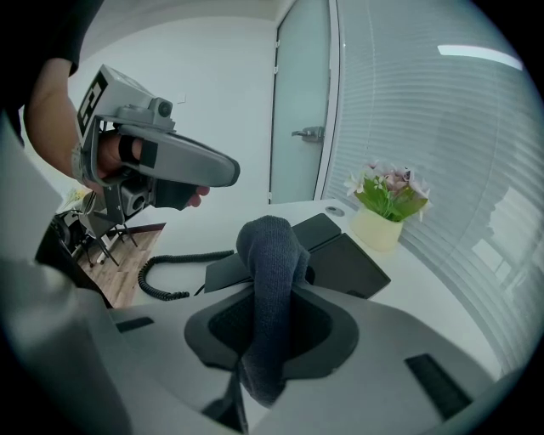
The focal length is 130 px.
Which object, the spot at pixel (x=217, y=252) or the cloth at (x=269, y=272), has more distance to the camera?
The spot at pixel (x=217, y=252)
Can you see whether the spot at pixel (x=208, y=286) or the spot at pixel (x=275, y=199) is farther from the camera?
The spot at pixel (x=275, y=199)
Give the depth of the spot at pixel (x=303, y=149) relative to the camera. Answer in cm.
71.2 cm
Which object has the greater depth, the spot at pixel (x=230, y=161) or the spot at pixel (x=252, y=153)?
The spot at pixel (x=252, y=153)
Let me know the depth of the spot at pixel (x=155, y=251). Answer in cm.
20.8 cm
